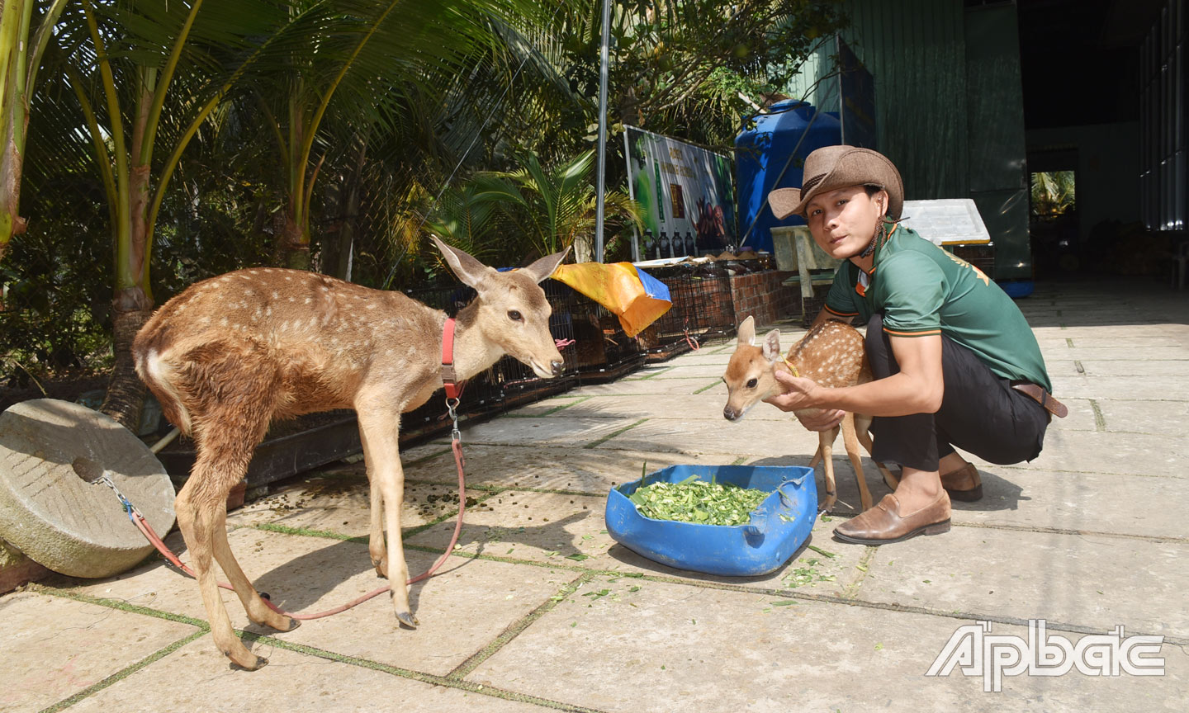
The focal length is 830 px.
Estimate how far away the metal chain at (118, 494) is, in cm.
359.0
